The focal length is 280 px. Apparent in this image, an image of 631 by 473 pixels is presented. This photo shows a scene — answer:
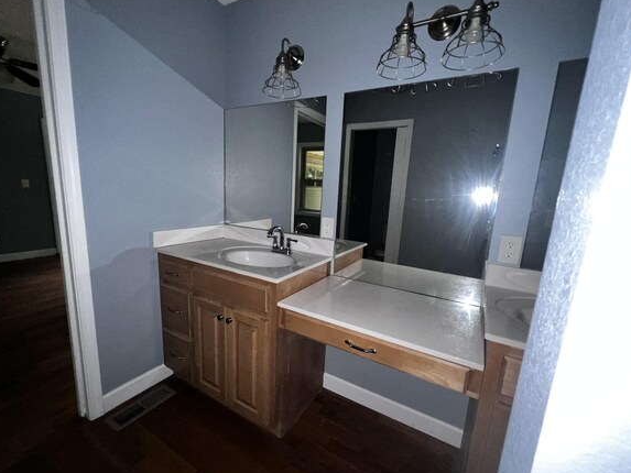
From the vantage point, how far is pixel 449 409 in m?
1.41

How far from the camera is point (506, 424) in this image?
0.88m

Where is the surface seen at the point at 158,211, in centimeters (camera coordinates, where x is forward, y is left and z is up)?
(165, 96, 15)

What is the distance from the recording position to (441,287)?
1.41 metres

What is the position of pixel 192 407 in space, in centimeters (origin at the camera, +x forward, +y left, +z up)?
(157, 72, -100)

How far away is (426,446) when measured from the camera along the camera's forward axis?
4.63 feet

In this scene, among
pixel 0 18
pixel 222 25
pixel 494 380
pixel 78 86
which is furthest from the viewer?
pixel 0 18

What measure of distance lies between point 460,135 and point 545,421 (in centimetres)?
127

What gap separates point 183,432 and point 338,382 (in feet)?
2.94

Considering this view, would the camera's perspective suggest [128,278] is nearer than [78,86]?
No

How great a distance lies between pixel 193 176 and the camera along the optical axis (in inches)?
72.0

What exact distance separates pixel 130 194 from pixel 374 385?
1.77 metres

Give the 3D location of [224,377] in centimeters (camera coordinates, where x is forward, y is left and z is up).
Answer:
(147, 50, -77)

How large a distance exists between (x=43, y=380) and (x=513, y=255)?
9.07 feet

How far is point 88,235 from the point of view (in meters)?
1.35

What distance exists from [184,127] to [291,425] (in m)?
1.88

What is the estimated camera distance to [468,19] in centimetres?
109

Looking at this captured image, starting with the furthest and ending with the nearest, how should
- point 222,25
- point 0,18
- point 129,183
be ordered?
point 0,18, point 222,25, point 129,183

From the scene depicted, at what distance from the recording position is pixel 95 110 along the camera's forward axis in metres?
1.32

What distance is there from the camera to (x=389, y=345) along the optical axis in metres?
1.03

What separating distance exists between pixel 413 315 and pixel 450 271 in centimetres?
38

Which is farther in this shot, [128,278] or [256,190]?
[256,190]

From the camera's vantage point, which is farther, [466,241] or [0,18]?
[0,18]
